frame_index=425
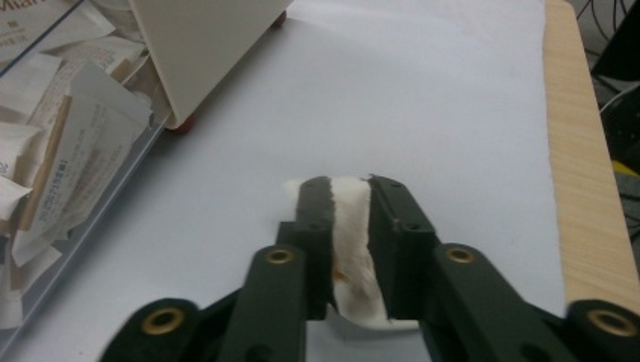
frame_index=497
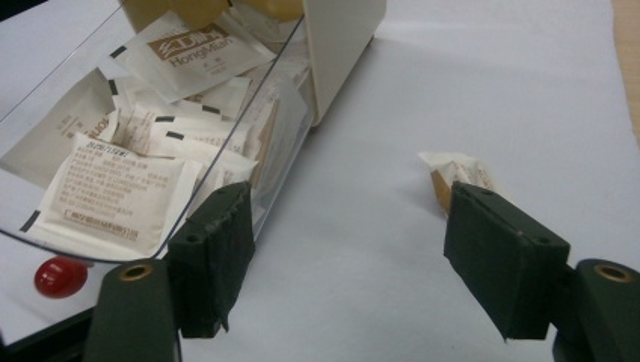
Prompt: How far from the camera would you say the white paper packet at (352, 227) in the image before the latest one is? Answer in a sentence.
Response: The camera is separated from the white paper packet at (352, 227) in the image before the latest one by 3.9 inches.

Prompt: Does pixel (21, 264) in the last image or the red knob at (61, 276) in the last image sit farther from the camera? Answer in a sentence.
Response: Of pixel (21, 264) in the last image and the red knob at (61, 276) in the last image, the more remote from the camera is pixel (21, 264) in the last image.

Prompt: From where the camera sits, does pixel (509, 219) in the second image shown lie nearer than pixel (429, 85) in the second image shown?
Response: Yes.

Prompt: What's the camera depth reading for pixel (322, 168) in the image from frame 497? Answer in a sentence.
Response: From the lens, pixel (322, 168) in the image from frame 497 is about 7.9 inches away.

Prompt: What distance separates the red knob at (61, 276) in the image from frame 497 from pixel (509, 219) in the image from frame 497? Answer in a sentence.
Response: A string stretched from the red knob at (61, 276) in the image from frame 497 to pixel (509, 219) in the image from frame 497 would measure 6.3 inches.

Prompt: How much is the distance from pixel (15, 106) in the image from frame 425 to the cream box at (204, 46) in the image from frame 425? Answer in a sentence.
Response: A straight line from pixel (15, 106) in the image from frame 425 to the cream box at (204, 46) in the image from frame 425 would be 2.9 inches long.

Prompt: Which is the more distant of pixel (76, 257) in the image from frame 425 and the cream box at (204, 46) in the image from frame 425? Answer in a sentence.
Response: Seen from the camera, of pixel (76, 257) in the image from frame 425 and the cream box at (204, 46) in the image from frame 425 the further one is the cream box at (204, 46) in the image from frame 425.

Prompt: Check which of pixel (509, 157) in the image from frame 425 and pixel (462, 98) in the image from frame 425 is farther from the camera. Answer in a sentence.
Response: Of pixel (509, 157) in the image from frame 425 and pixel (462, 98) in the image from frame 425, the camera is farther from pixel (462, 98) in the image from frame 425.

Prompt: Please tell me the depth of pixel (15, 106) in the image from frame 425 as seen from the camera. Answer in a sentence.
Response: The estimated depth of pixel (15, 106) in the image from frame 425 from the camera is 4.5 inches.

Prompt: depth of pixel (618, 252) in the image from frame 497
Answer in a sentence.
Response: The z-distance from the camera to pixel (618, 252) in the image from frame 497 is 5.9 inches.

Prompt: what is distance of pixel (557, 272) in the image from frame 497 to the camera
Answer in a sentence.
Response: Pixel (557, 272) in the image from frame 497 has a depth from the camera of 2.6 inches.

